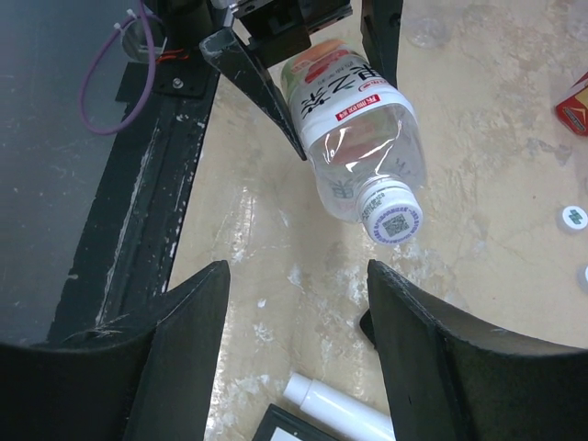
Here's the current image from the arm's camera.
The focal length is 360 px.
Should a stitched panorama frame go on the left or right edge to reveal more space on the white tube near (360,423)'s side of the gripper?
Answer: Right.
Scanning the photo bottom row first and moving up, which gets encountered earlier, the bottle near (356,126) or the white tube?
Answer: The white tube.
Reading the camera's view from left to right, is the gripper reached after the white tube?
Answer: No.
